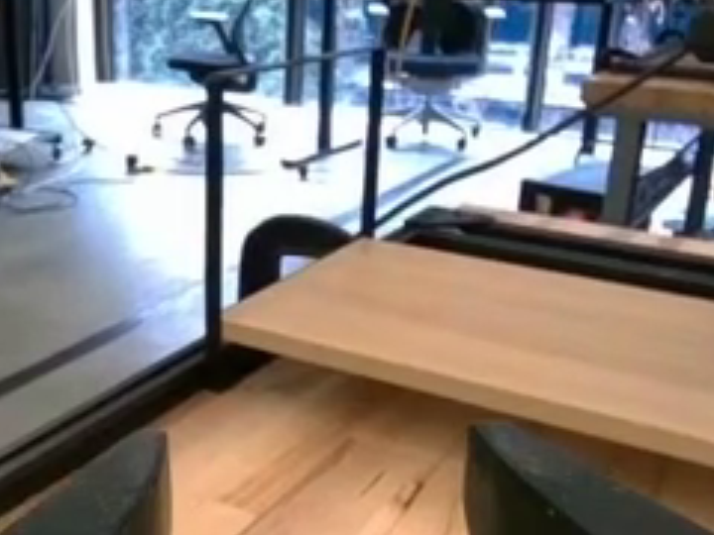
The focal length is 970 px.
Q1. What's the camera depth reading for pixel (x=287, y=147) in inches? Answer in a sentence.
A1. Pixel (x=287, y=147) has a depth from the camera of 182.3 inches.

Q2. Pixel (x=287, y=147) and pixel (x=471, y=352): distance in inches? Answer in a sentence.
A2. distance from pixel (x=287, y=147) to pixel (x=471, y=352) is roughly 164.5 inches

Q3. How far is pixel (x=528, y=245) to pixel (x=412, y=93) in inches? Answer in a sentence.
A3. The 3D distance between pixel (x=528, y=245) and pixel (x=412, y=93) comes to 156.6 inches.

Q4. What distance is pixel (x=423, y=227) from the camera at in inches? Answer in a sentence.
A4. From the viewpoint of this photo, pixel (x=423, y=227) is 32.0 inches away.

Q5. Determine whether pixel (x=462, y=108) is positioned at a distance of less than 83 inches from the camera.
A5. No

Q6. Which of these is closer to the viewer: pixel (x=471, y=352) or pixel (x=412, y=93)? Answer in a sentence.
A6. Of pixel (x=471, y=352) and pixel (x=412, y=93), the lower depth value goes to pixel (x=471, y=352).

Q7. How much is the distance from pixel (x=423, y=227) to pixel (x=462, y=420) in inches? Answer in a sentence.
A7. Going straight from pixel (x=423, y=227) to pixel (x=462, y=420) covers 11.6 inches.

